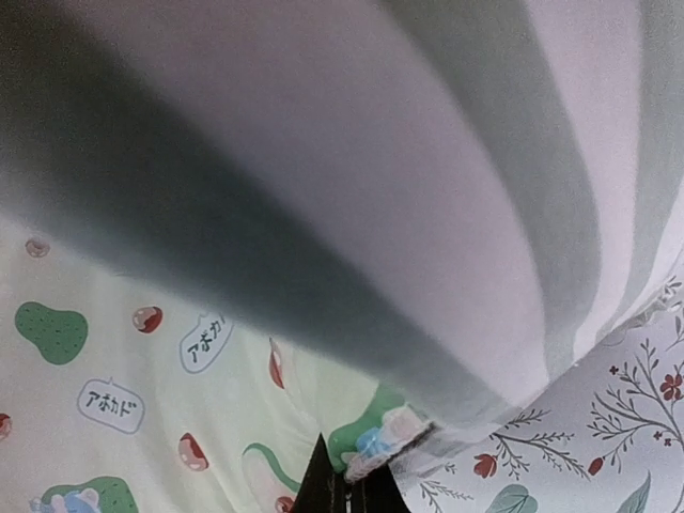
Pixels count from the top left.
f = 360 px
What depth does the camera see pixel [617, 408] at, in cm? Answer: 12.2 cm
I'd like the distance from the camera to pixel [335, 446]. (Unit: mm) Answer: 74 mm
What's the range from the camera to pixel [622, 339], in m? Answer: 0.133 m
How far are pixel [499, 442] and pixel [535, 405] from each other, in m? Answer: 0.024 m
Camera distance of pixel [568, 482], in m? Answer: 0.118 m
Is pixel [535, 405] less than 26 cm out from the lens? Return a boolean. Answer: true
